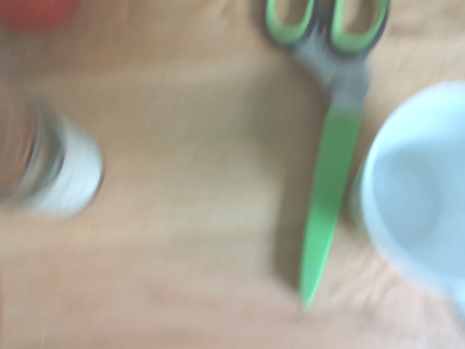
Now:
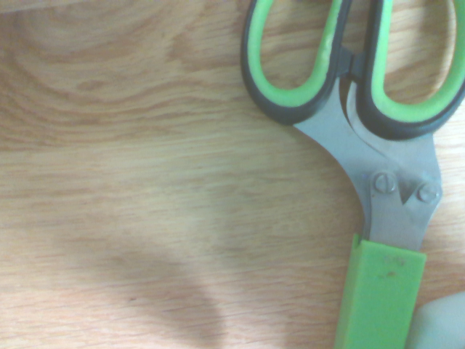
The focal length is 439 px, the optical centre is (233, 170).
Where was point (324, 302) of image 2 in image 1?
[301, 179]
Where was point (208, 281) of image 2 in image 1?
[234, 167]
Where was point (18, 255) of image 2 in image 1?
[121, 151]
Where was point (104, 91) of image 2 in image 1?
[175, 59]
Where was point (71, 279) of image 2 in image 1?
[153, 165]
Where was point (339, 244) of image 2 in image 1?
[309, 146]
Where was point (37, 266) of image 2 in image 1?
[132, 158]
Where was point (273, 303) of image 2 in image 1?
[271, 180]
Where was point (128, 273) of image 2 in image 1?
[186, 162]
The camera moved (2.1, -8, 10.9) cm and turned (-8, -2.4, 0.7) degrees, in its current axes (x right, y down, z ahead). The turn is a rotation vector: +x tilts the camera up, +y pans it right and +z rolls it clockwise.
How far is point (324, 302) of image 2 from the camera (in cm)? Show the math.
Same point in image 1: (301, 179)
Lens distortion: small
With the camera's turn undone = (301, 179) rotated by (8, 2.4, -0.7) degrees = (320, 116)
Disparity in y = 116 - 302 = -186 px
Pixels from centre = 116 - 170 = -54 px
Depth = (focal length * move down - pixels from centre * move ahead) / disparity = (439 * (-8) - (-54) * 10.9) / (-186) = (-3512 - (-588.6)) / (-186) = -2923.4 / (-186) = 15.7 cm
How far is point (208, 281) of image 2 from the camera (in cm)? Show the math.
Same point in image 1: (234, 167)
Lens distortion: small
With the camera's turn undone = (234, 167) rotated by (8, 2.4, -0.7) degrees = (252, 105)
Disparity in y = 105 - 281 = -176 px
Pixels from centre = 105 - 170 = -65 px
Depth = (focal length * move down - pixels from centre * move ahead) / disparity = (439 * (-8) - (-65) * 10.9) / (-176) = (-3512 - (-708.5)) / (-176) = -2803.5 / (-176) = 15.9 cm
